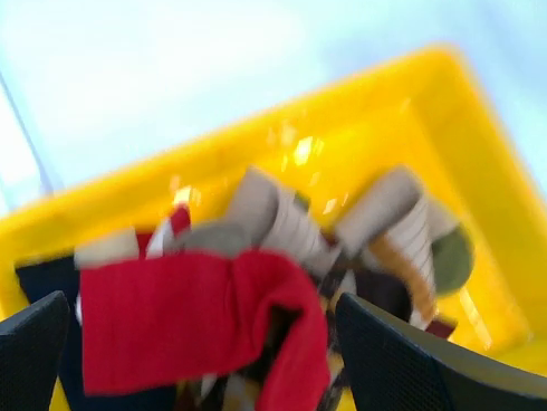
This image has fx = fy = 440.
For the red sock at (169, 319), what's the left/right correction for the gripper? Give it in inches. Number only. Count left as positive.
+0.8

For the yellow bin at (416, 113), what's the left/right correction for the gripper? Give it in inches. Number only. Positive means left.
-6.8

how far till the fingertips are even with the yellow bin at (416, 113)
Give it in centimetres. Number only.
23.2

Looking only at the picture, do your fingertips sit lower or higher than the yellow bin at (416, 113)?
lower

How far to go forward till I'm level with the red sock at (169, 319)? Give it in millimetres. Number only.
52

